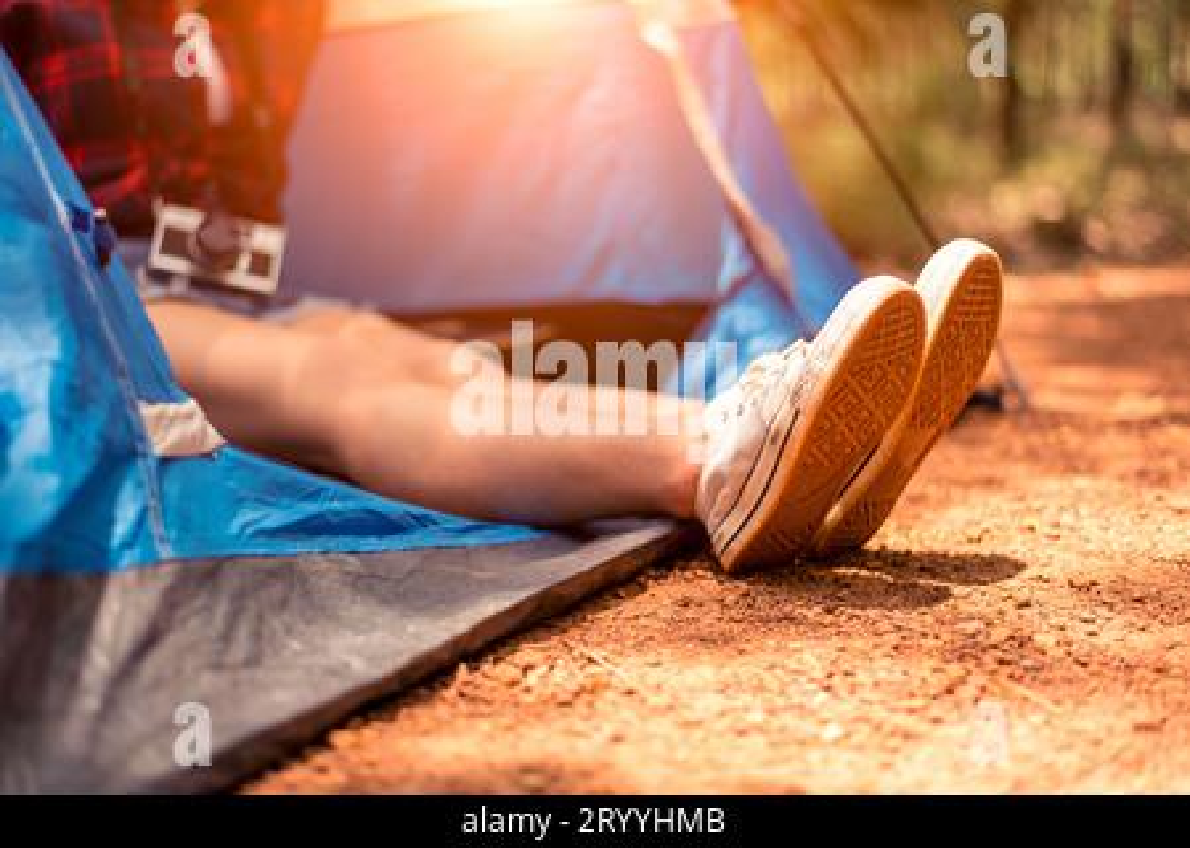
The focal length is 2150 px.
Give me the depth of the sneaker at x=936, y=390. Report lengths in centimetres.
162.8 centimetres
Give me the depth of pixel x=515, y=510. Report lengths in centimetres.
169.3 centimetres
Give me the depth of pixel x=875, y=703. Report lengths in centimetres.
142.6 centimetres
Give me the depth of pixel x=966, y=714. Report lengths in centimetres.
141.3 centimetres
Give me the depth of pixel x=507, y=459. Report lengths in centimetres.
166.5 centimetres
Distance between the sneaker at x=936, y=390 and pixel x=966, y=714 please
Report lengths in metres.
0.305 metres
